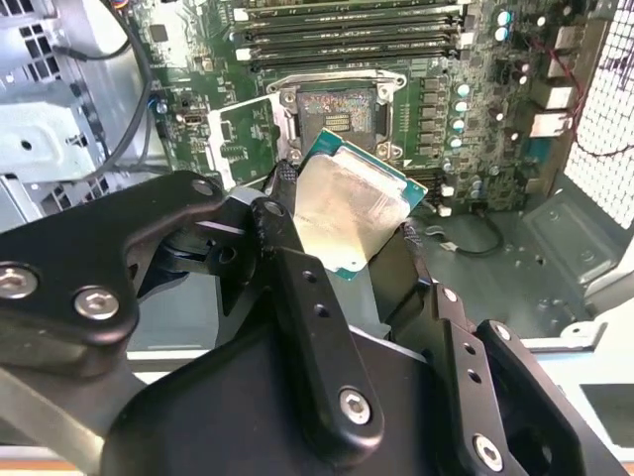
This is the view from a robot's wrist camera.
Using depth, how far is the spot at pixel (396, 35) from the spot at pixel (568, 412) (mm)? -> 251
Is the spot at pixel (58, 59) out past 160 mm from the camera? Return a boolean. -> true
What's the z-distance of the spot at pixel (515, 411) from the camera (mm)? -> 95
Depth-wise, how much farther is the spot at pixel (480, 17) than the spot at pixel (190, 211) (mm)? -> 167
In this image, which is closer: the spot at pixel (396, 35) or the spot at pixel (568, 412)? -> spot at pixel (568, 412)
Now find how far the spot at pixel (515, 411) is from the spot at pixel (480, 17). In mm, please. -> 258
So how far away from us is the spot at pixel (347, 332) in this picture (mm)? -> 76
